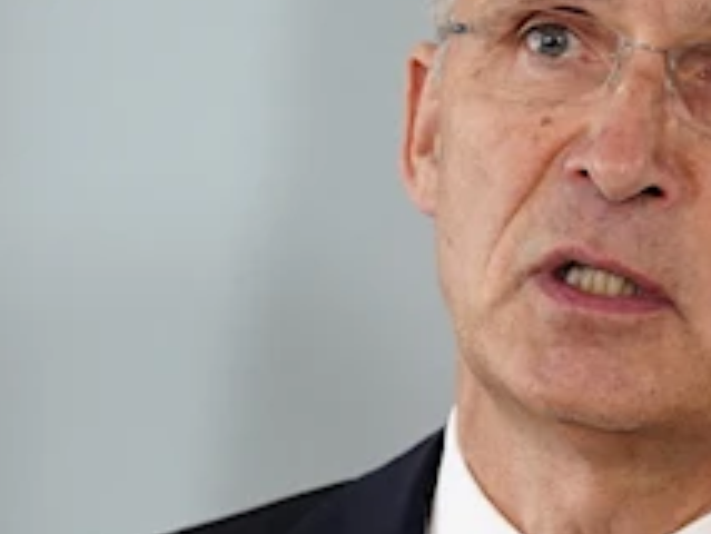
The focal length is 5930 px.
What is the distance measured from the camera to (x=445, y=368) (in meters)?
5.22

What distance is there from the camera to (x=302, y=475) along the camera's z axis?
17.1ft

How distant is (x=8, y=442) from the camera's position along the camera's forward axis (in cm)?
521

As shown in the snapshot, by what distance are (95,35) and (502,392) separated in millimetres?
1570

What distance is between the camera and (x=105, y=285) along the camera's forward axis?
5.18 m

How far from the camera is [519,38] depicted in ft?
12.4

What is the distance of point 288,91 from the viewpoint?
5.19m

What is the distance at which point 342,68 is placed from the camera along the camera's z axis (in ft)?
17.1

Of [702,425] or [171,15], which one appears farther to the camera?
[171,15]

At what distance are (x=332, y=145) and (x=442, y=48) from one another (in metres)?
1.30

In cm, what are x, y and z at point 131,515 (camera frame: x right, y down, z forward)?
(-20, 22, 521)

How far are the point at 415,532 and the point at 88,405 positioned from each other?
4.40 feet

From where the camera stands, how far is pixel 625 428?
3.63m

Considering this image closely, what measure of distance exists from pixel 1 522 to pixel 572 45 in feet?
5.17

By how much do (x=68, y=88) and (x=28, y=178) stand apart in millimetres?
87

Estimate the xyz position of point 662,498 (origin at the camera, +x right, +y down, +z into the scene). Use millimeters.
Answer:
(195, 147, 3764)

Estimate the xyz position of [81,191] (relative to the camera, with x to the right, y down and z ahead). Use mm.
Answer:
(-239, -66, 5174)

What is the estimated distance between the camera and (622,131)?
3.61m

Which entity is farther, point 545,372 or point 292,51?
point 292,51

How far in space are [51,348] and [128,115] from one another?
0.71 ft

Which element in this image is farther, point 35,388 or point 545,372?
point 35,388
